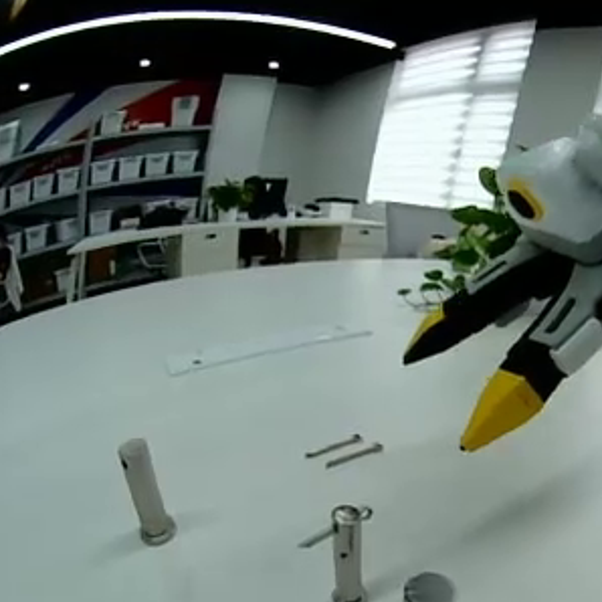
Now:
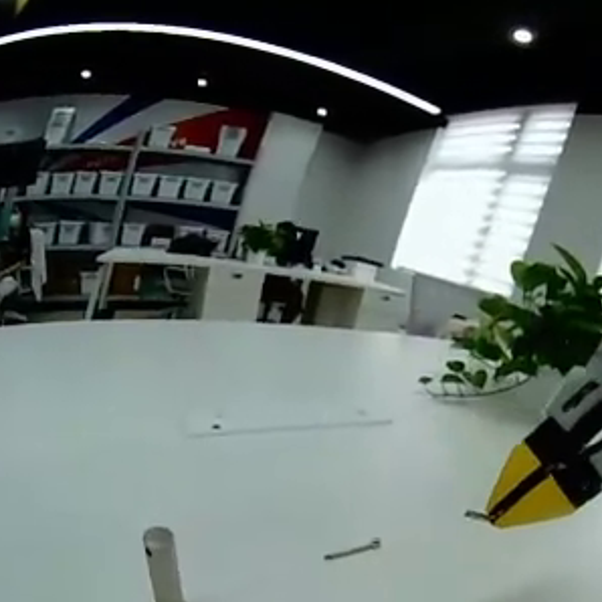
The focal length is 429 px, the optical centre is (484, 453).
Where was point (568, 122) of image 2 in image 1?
[529, 38]
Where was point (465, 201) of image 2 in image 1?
[433, 127]
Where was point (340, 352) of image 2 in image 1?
[316, 280]
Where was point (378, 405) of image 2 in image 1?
[357, 320]
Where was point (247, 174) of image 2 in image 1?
[206, 139]
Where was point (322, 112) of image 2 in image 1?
[274, 65]
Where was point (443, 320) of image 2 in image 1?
[423, 242]
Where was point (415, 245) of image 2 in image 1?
[388, 177]
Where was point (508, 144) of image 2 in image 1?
[469, 67]
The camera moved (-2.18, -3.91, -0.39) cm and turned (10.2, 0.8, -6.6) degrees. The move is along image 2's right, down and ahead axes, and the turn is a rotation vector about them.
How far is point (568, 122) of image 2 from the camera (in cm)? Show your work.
Match in image 1: (529, 38)
Lens distortion: too large to triangulate
Depth ≈ 257.0 cm
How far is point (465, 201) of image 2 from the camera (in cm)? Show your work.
Match in image 1: (433, 127)
Lens distortion: too large to triangulate
Depth ≈ 333.4 cm
